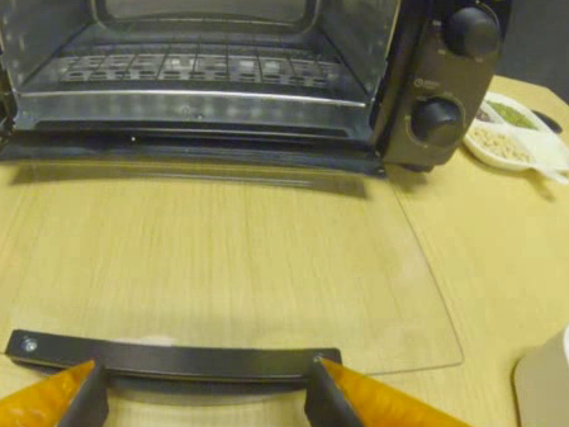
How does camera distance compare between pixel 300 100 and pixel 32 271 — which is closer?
pixel 32 271

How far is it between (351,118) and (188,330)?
0.195m

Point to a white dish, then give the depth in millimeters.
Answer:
(518, 134), 373 millimeters

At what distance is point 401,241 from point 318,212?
59 millimetres

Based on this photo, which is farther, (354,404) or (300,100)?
(300,100)

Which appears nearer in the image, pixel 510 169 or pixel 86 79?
pixel 86 79

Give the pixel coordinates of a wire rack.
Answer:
(189, 65)

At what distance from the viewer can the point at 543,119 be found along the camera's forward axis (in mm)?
449

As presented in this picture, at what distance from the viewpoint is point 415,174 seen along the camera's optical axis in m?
0.319

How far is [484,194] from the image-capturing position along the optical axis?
313 millimetres

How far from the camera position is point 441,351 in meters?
0.193

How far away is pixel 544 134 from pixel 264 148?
0.342 metres

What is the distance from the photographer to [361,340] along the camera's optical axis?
194 mm

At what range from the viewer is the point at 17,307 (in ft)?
0.564

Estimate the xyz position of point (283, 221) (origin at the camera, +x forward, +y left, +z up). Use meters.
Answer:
(0.255, 0.001, -0.005)

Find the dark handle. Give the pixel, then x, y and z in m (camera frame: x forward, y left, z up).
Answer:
[174,356], at (0.160, 0.045, -0.071)

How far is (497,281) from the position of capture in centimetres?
24.0

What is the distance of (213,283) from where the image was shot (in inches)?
8.26

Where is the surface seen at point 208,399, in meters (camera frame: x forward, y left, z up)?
(0.158, 0.030, -0.093)

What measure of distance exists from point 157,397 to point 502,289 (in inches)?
8.50
